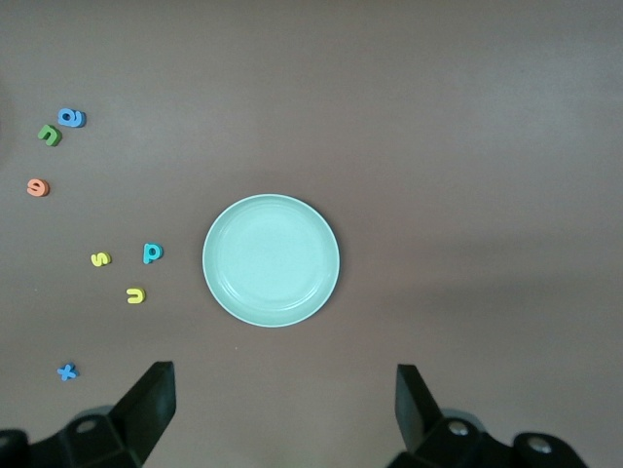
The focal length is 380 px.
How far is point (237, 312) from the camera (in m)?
0.565
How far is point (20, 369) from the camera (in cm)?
61.2
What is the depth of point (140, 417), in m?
0.120
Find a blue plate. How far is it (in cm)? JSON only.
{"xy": [271, 253], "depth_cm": 56.5}
